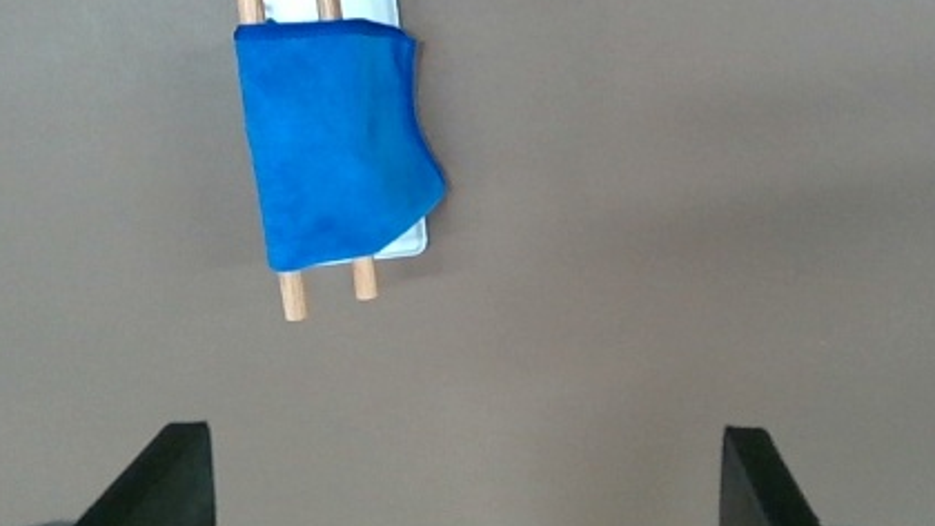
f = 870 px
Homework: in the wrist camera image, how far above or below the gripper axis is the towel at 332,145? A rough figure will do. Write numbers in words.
up thirty-three millimetres
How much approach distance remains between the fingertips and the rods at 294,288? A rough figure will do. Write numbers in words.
three hundred seventy-nine millimetres
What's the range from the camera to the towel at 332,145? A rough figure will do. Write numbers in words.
five hundred thirty-seven millimetres
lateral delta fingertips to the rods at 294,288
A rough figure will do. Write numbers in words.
left one hundred thirty-four millimetres
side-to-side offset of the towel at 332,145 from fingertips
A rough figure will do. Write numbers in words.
left one hundred seven millimetres
